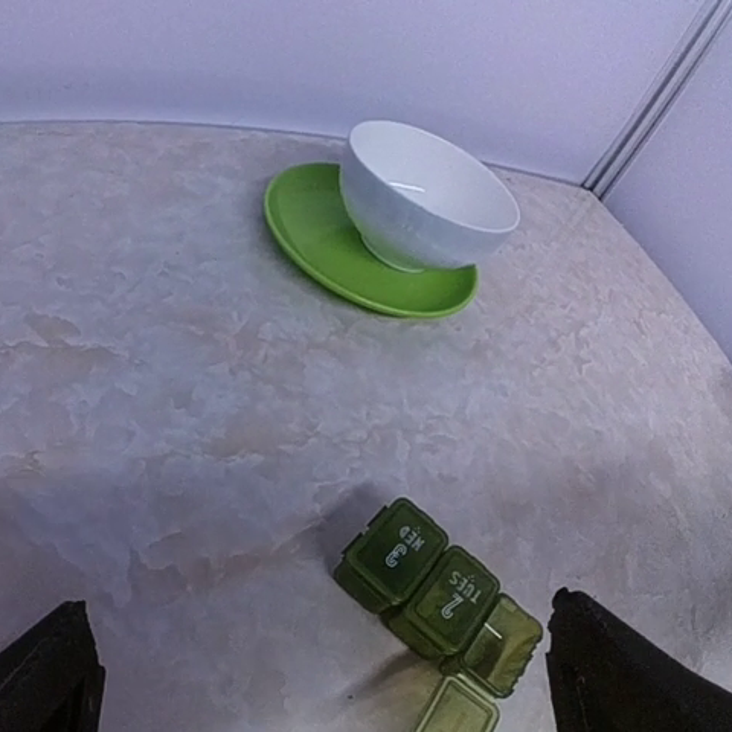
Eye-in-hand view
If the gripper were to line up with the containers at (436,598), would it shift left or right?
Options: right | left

right

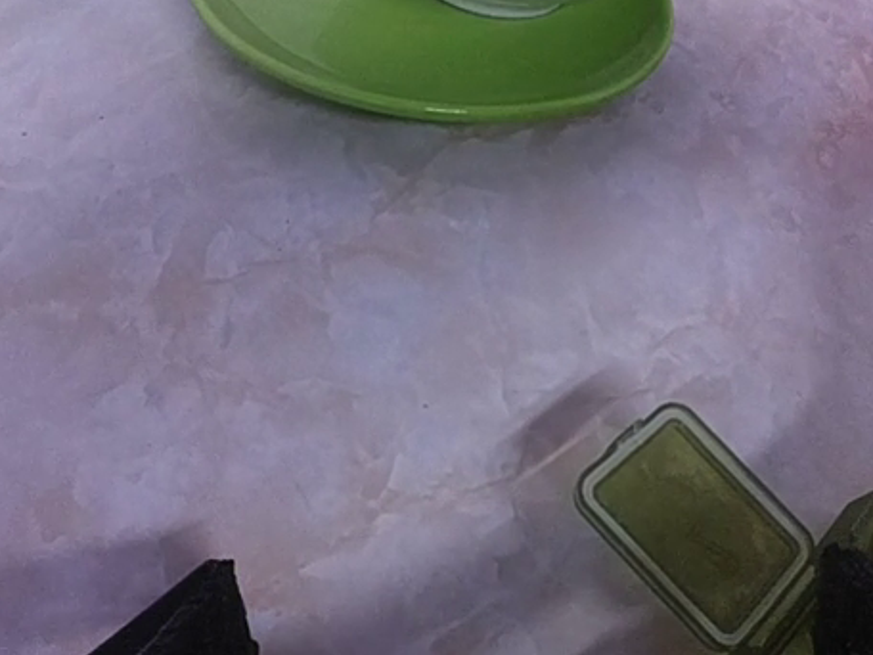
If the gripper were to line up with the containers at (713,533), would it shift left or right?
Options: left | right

right

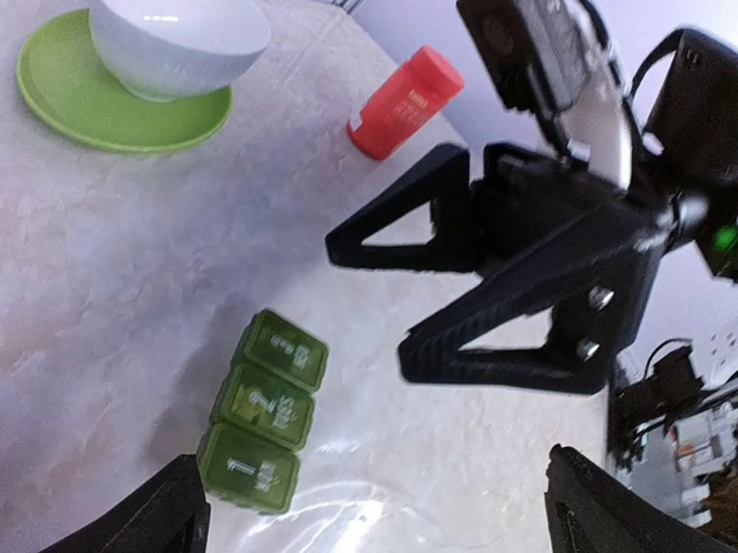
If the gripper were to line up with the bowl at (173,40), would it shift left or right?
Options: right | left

left

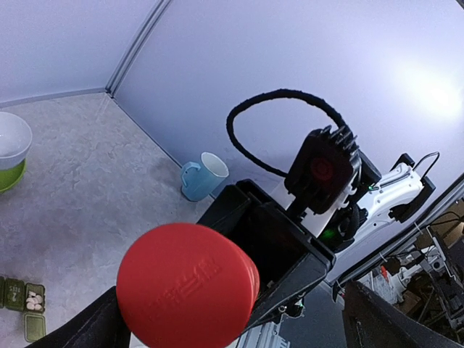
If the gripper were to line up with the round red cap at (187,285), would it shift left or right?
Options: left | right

left

